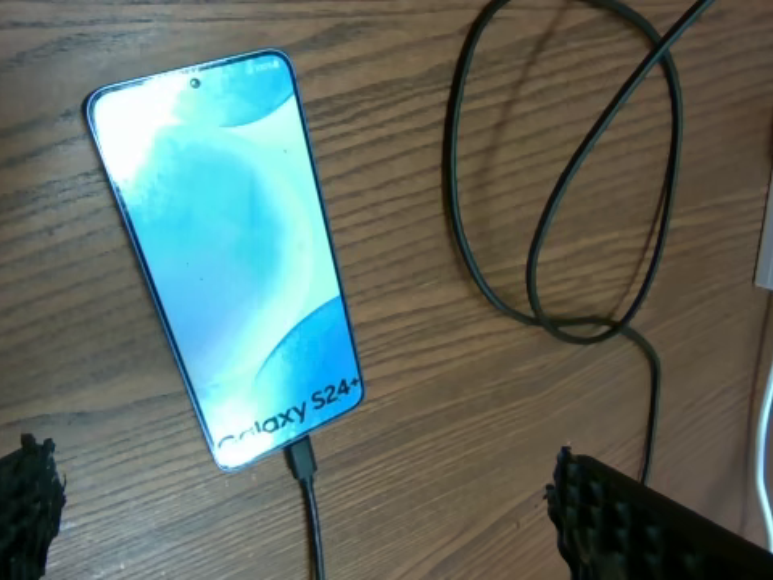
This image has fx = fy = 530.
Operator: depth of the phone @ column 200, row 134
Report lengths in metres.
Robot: ~0.183 m.
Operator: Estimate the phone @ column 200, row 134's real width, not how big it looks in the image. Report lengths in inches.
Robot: ~2.9 in.
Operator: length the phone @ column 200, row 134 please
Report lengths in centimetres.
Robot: ~15.7 cm.
